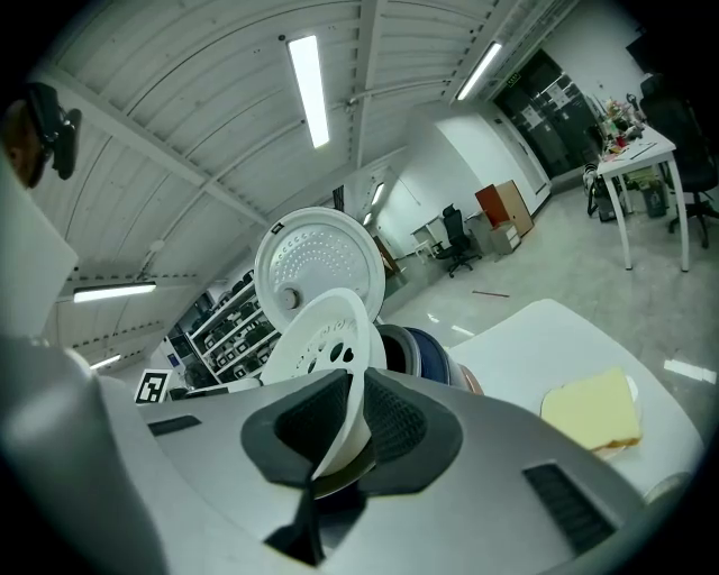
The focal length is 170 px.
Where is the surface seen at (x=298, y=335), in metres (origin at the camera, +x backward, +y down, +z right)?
(-0.218, 0.068, -0.079)

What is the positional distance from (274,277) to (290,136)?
2.300 meters

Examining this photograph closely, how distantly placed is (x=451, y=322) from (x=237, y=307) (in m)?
3.441

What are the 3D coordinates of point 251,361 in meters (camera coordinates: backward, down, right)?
(-2.625, 1.376, -1.897)

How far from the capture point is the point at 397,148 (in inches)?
115.68

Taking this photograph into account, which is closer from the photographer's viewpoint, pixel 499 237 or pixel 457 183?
pixel 499 237

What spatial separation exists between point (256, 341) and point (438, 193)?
14.606 feet

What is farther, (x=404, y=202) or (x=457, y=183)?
(x=404, y=202)

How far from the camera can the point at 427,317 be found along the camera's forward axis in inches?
84.85

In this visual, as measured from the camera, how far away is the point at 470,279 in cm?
218.0

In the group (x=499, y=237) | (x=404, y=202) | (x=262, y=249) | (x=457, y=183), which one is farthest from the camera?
(x=404, y=202)

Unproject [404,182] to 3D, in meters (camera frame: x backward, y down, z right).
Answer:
(-3.682, -2.491, 1.180)

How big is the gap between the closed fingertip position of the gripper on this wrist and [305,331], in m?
0.124

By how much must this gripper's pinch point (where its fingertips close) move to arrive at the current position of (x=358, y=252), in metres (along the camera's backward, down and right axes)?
(-0.182, -0.109, 0.011)

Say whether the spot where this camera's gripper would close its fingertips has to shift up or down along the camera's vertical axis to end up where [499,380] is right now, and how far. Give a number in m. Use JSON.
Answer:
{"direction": "down", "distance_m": 0.128}

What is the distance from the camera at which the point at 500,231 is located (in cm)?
195.5

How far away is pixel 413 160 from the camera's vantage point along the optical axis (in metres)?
2.970

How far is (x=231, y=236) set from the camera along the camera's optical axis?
8.725 feet

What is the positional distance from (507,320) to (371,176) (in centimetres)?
438.3

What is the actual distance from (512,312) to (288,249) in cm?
173.0

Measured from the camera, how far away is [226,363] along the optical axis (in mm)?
2620

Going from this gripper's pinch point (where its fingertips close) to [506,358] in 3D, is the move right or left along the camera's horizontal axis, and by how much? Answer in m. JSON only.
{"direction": "right", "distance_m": 0.316}

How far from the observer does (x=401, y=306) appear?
3097 millimetres

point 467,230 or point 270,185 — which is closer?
point 270,185

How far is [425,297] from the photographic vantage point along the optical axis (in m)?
2.756

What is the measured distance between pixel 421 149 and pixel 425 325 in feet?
10.384

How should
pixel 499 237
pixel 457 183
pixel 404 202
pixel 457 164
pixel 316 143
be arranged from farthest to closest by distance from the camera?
pixel 404 202 → pixel 457 183 → pixel 457 164 → pixel 499 237 → pixel 316 143
